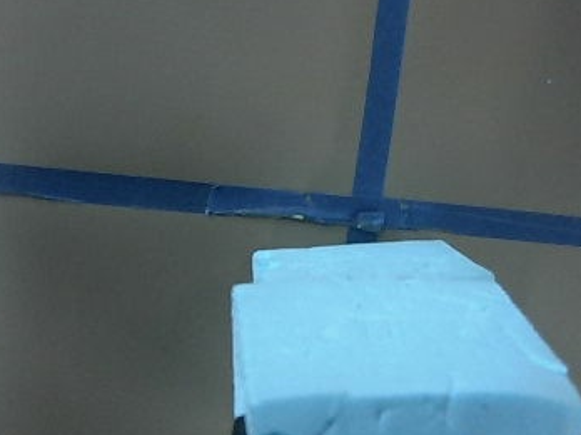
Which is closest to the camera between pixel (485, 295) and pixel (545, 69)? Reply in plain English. Pixel (485, 295), it seems.
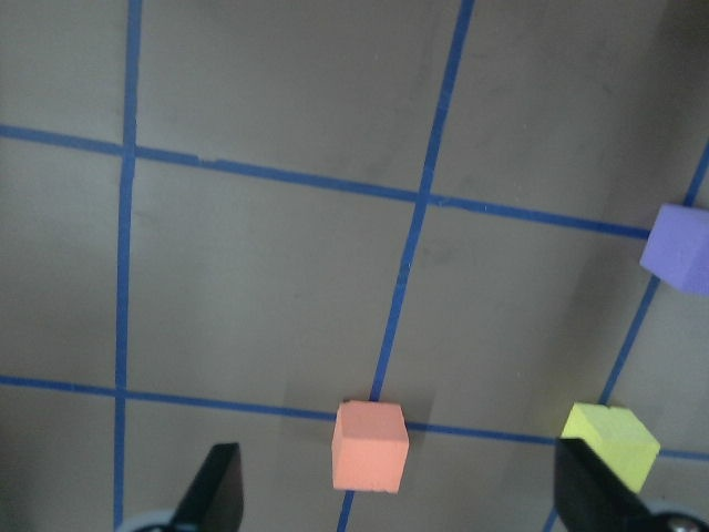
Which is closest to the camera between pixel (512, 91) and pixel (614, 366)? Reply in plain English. Pixel (512, 91), it seems.
